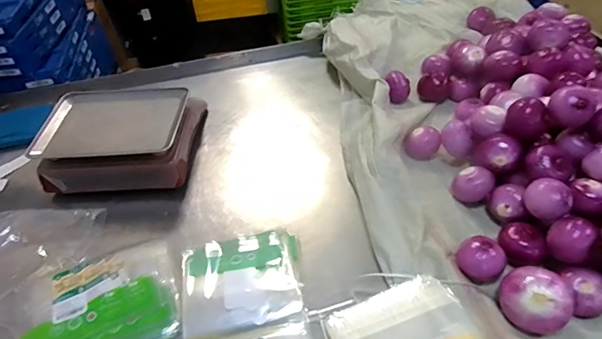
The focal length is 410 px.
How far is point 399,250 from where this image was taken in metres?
0.778

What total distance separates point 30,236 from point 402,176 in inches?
32.55

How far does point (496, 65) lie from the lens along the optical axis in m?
1.061

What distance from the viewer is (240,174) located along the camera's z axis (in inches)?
39.55

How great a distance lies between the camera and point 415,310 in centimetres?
68.7

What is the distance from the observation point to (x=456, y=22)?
4.631 ft

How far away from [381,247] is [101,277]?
531 millimetres

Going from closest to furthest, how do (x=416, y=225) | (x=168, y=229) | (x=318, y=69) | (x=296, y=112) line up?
(x=416, y=225)
(x=168, y=229)
(x=296, y=112)
(x=318, y=69)

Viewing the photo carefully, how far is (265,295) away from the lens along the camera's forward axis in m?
0.745

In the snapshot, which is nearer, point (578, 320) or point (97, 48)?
point (578, 320)

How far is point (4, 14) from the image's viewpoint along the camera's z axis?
1.368 m

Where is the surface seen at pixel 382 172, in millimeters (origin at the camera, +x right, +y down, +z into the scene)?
(171, 7, 871)

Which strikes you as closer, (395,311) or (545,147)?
(395,311)

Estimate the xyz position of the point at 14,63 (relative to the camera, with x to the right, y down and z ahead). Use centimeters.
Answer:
(-90.4, -33.6, 129.5)

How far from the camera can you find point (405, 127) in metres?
0.997

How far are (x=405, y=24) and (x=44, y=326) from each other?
127.4 centimetres

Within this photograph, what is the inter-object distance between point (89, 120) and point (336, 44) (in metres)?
0.706

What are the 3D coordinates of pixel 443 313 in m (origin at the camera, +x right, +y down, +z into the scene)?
(0.233, 0.235, 0.680)

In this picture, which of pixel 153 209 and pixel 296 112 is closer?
pixel 153 209

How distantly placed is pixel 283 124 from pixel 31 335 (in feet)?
2.447

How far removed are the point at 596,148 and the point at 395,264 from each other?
42.7 cm

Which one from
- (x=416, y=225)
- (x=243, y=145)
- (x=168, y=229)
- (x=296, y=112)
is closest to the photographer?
(x=416, y=225)

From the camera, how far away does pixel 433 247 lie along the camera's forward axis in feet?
2.587
